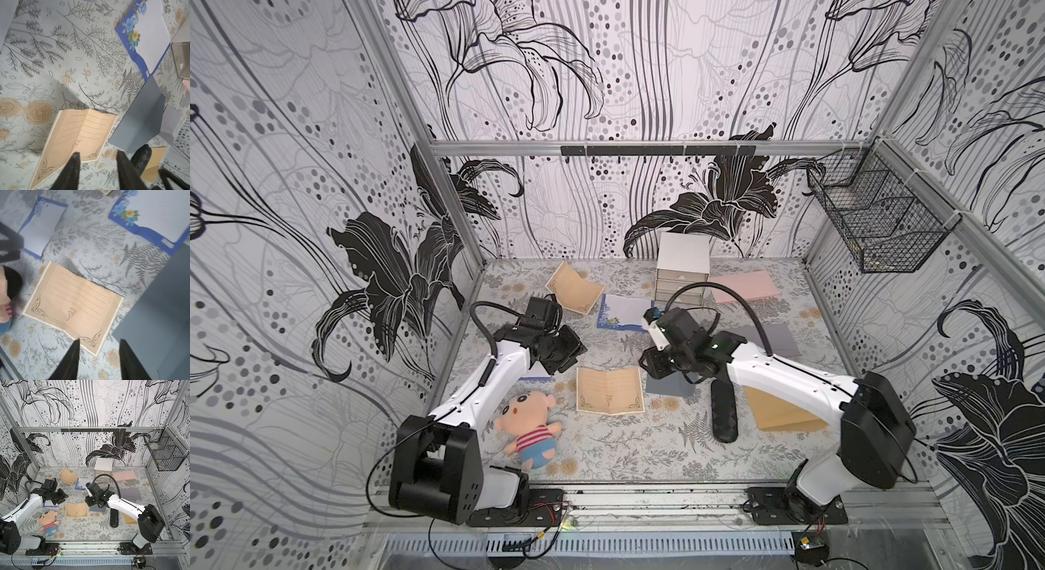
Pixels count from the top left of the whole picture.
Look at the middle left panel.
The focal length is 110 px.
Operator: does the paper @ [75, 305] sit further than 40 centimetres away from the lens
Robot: no
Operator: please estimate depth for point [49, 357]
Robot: 25.2 centimetres
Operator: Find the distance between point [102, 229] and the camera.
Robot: 26.0 centimetres
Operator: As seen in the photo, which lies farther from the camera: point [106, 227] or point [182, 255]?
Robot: point [106, 227]
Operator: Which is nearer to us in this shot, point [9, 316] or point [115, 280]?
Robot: point [115, 280]
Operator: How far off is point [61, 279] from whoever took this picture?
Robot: 24.5 centimetres
